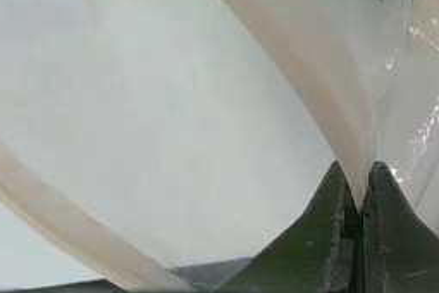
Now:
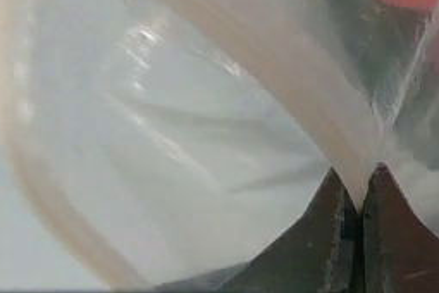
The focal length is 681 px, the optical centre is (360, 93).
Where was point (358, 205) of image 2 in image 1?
on the gripper
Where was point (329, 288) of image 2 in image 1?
on the gripper
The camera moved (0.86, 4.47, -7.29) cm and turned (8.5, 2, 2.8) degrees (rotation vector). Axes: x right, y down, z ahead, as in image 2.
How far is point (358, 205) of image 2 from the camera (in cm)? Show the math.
Match in image 1: it moves with the camera, so can't triangulate
Depth ≈ 11.5 cm
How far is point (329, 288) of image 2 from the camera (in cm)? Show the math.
Match in image 1: it moves with the camera, so can't triangulate
Depth ≈ 8.1 cm
